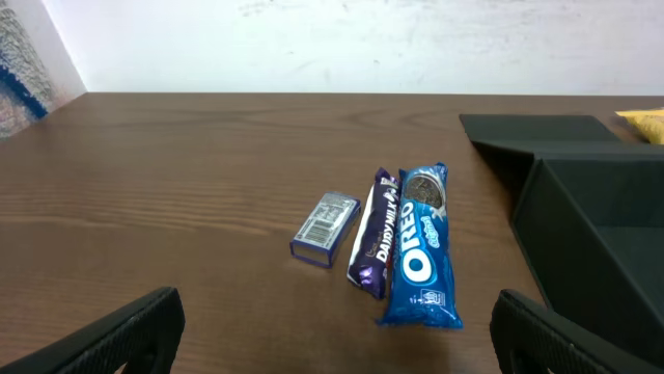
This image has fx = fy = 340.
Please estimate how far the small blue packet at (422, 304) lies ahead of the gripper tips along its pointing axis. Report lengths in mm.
102mm
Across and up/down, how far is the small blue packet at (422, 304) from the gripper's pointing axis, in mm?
right: 61mm; down: 102mm
